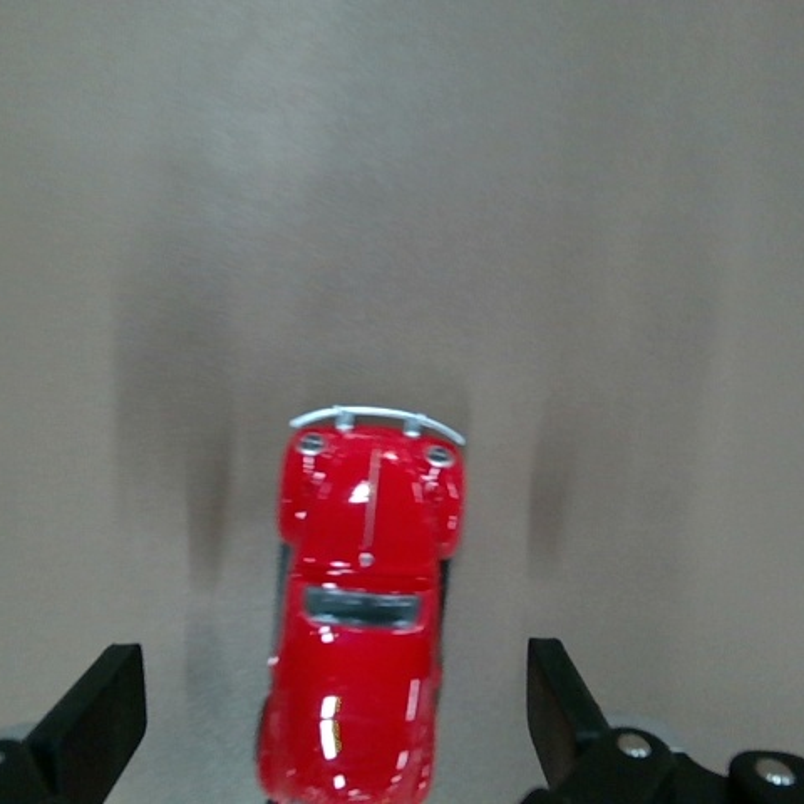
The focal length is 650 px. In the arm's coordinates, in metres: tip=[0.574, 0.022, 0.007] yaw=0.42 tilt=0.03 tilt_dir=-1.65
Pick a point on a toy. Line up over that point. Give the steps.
Toy: pixel (372, 493)
Where the gripper would land: (339, 654)
Error right in the picture ≈ 0.010 m
Error up in the picture ≈ 0.044 m
Picture right, in the arm's axes = (cos(yaw), sin(yaw)) = (cos(0.42), sin(0.42)) = (0.913, 0.408)
Picture up, in the arm's axes = (-sin(yaw), cos(yaw)) = (-0.408, 0.913)
Move = error right × picture right + error up × picture up = 0.010 × (0.913, 0.408) + 0.044 × (-0.408, 0.913) = (-0.009, 0.044) m
Goal = tip + move = (0.574, 0.022) + (-0.009, 0.044) = (0.565, 0.066) m
Length of the move = √((-0.009)² + 0.044²) = 0.045 m
Already lined up (within 0.02 m)? 0.045 ≥ 0.02, so no
